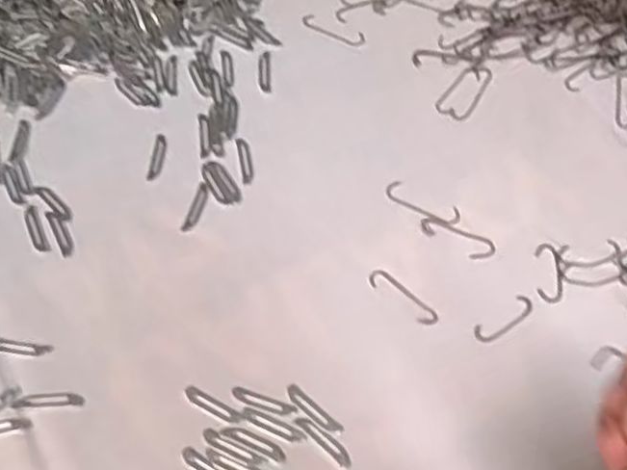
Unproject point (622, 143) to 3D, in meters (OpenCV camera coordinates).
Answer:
(0.177, -0.053, 0.426)

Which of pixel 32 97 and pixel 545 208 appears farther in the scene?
pixel 32 97

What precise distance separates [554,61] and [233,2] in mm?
207

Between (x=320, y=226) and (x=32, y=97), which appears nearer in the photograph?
(x=320, y=226)

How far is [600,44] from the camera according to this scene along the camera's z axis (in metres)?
0.456

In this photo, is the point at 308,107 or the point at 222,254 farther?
the point at 308,107

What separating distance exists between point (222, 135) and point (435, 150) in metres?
0.126

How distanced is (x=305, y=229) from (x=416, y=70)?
12.7 centimetres

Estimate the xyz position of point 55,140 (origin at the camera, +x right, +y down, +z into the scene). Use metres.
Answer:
(-0.155, -0.057, 0.451)

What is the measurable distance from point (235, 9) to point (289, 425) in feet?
0.891

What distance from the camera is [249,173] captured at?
433 mm

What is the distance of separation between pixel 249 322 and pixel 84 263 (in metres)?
0.099

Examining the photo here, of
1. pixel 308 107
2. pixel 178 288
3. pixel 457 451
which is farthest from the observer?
pixel 308 107

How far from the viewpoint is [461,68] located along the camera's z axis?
458 mm

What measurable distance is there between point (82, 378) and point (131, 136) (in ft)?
0.487

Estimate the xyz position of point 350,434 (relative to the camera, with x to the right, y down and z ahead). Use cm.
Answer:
(1.8, 9.7, 36.3)

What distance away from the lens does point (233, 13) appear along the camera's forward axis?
0.486m

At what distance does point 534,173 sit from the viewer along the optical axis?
422 millimetres

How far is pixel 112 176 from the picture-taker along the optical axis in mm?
437

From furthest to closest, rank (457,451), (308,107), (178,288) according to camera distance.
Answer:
(308,107) → (178,288) → (457,451)

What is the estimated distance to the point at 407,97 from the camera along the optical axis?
17.76 inches

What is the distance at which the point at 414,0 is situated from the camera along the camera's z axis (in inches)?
19.00

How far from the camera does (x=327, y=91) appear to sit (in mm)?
457
